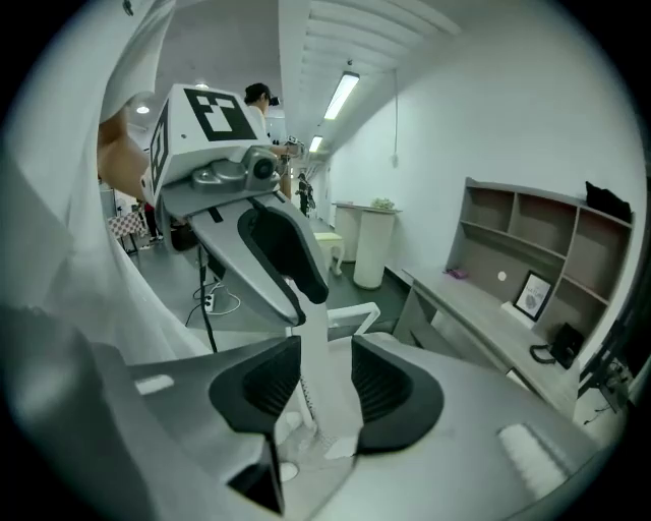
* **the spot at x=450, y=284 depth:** 0.7m.
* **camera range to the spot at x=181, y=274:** 1.3m.
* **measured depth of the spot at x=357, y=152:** 2.4m.
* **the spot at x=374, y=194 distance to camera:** 1.9m.
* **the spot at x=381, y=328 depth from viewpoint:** 1.1m.
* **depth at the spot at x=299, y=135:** 3.4m.
